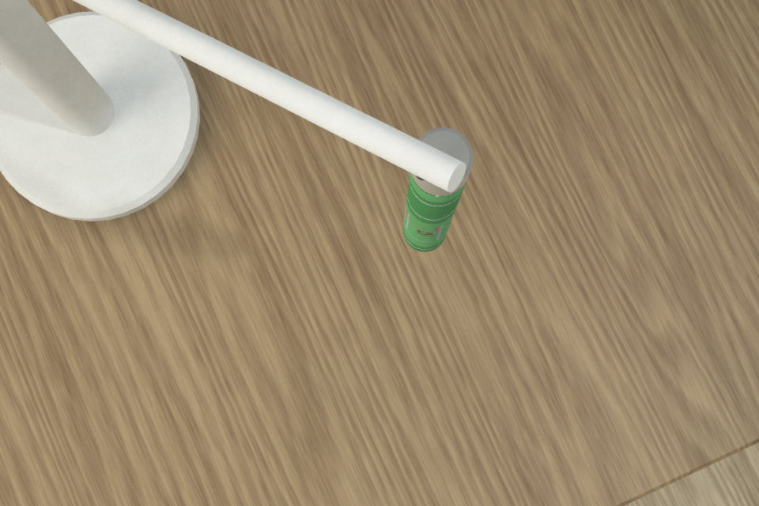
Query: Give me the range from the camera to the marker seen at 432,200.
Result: 11.9 inches
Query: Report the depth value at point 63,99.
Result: 20.9 inches
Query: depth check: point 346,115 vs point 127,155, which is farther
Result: point 127,155
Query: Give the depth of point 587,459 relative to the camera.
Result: 23.3 inches
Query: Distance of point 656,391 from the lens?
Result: 23.5 inches
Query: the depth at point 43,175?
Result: 23.5 inches
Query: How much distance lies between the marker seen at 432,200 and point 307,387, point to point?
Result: 12.2 inches
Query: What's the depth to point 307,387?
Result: 23.5 inches
